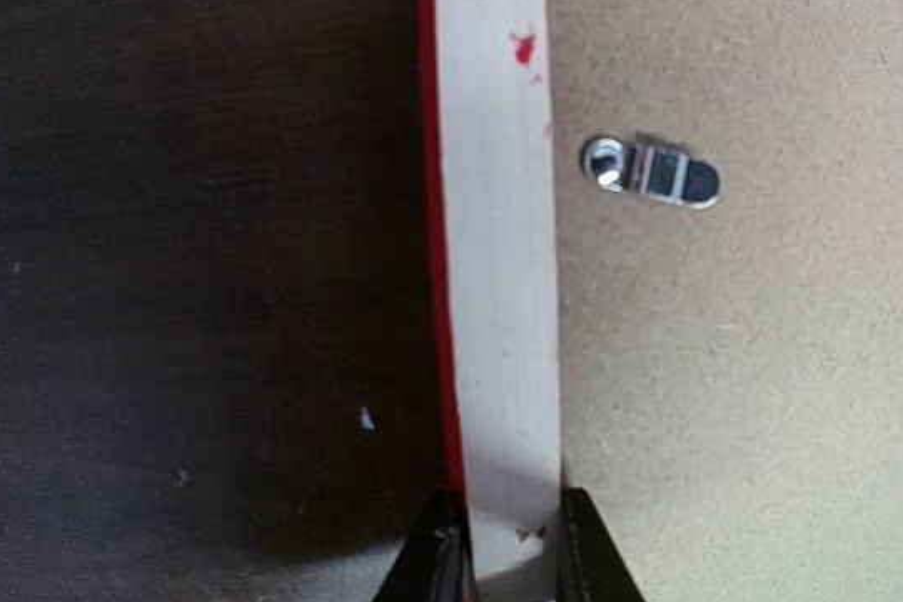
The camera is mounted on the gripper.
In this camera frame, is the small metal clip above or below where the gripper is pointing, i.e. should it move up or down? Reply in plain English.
For the jaws to point directly at the small metal clip, the camera frame direction is up.

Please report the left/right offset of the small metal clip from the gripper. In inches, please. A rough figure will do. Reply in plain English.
Compared with the fingertips, the small metal clip sits off to the side by 1 in right.

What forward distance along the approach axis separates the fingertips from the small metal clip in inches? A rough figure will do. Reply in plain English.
Counting only the direction the gripper points, the small metal clip is ahead of the jaw tips by 1 in.

